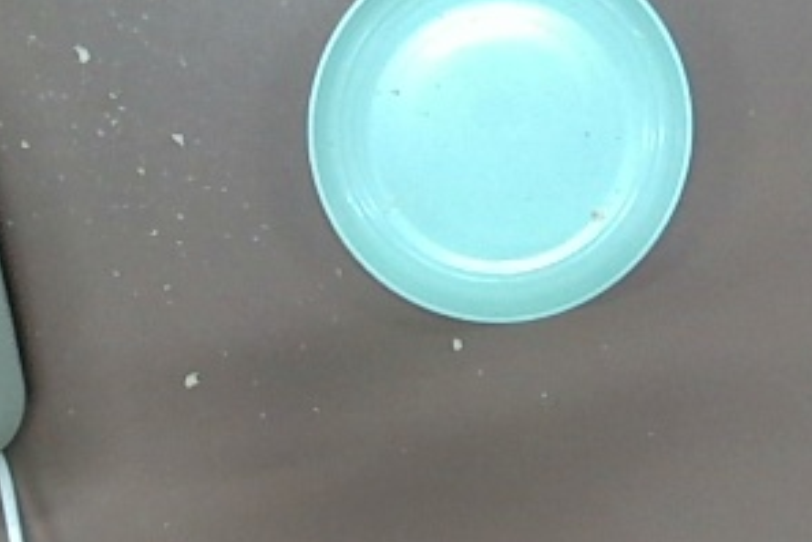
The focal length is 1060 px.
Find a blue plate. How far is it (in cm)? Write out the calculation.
Position in the image: (501, 113)
Opposite edges: (310, 128), (690, 128)
Size in pixels = 690 - 310 = 380 px
True size ≈ 19.7 cm
Distance = focal length · true size / size in pixels = 1060 · 19.7 / 380 = 55.0 cm
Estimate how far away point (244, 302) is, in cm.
58.6
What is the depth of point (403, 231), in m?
0.57
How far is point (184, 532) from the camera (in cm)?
61.7
